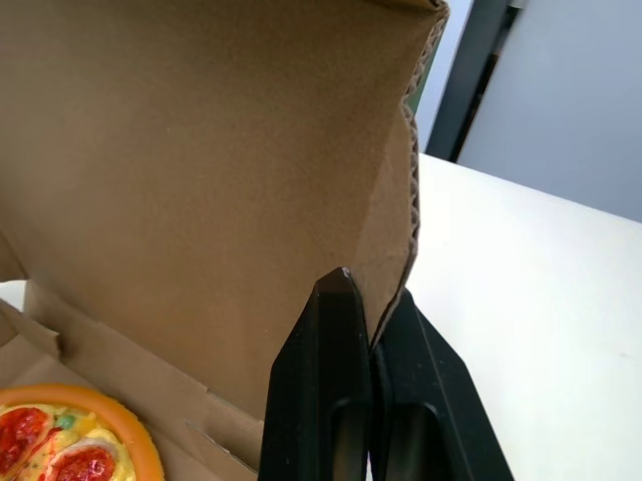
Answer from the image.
Out of the point at (199, 388) and the point at (250, 160), closest to the camera is the point at (250, 160).
The real-world distance between the point at (250, 160) and the point at (159, 400) is approximately seven inches.
The direct distance between the point at (297, 44) and the point at (199, 388) works out to seven inches.
distance from the point at (148, 430) to the point at (216, 221) is roughly seven inches
As for the point at (297, 44) and the point at (159, 400), the farther away is the point at (159, 400).
Of the point at (148, 430) and the point at (173, 197), the one farther from the camera is the point at (148, 430).
The image puts the point at (216, 221) at a depth of five inches.
